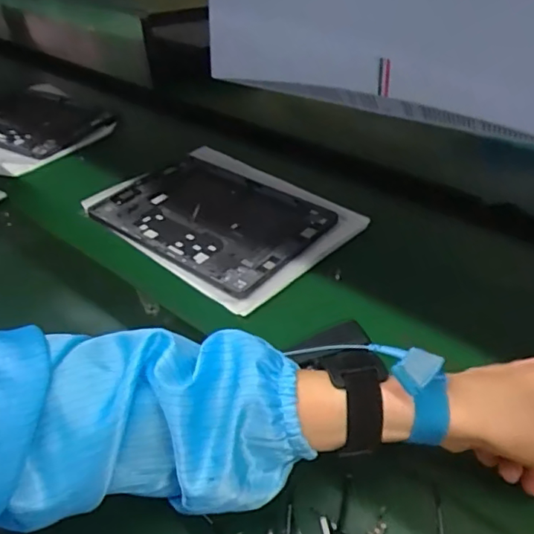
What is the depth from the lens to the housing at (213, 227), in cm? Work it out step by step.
Edges: (89, 208), (337, 221)
Real span across the line of sight ≈ 28.7 cm
Apparent span = √((337 − 89)² + (221 − 208)²) = 248 px
Focal length ≈ 560 px
Depth = focal length × real span ÷ apparent span = 560 × 28.7 ÷ 248 = 64.8 cm
